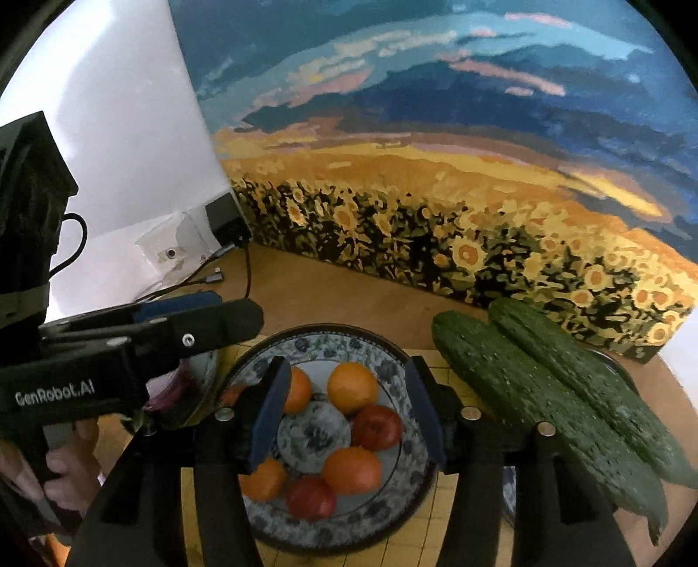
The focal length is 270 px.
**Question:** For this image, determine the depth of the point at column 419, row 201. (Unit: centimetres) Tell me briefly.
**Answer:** Maybe 18.2 cm.

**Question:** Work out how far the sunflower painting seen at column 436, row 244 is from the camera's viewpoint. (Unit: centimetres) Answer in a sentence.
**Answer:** The depth is 20.1 cm.

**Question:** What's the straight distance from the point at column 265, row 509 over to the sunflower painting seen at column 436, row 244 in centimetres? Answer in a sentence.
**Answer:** That's roughly 23.8 cm.

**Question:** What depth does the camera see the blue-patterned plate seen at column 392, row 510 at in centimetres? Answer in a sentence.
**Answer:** The camera is 12.2 cm from the blue-patterned plate seen at column 392, row 510.

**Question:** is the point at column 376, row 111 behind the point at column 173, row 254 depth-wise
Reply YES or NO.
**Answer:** NO

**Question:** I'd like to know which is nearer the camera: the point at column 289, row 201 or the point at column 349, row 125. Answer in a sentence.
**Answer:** The closer one is the point at column 349, row 125.

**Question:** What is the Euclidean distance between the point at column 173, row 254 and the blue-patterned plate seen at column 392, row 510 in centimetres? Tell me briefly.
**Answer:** approx 38.1 cm

